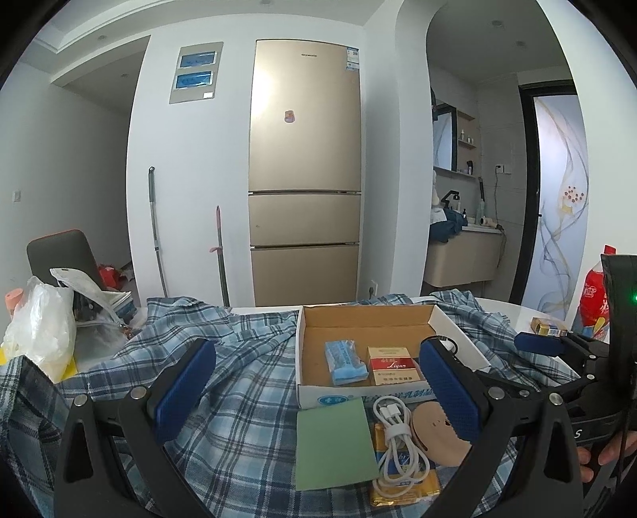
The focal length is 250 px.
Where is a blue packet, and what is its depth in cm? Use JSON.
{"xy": [346, 367], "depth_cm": 26.7}
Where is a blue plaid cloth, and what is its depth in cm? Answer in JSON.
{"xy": [235, 445], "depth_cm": 18.4}
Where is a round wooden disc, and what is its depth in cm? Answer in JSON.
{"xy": [432, 430], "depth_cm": 16.4}
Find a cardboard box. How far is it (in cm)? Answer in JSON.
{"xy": [372, 326], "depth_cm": 40.8}
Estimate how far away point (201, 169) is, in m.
1.36
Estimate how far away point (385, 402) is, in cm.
22.4
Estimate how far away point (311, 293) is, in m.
1.22
